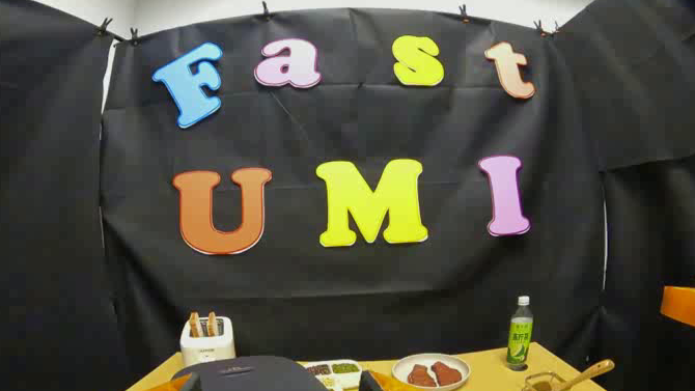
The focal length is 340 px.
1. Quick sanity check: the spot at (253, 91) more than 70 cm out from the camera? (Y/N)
Y
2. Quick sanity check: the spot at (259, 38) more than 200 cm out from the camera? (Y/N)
N
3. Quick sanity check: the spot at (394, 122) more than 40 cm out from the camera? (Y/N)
Y
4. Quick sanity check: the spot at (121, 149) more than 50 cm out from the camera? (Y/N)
Y
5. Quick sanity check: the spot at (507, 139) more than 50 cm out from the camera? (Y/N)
Y
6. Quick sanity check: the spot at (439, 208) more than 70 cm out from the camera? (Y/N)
Y
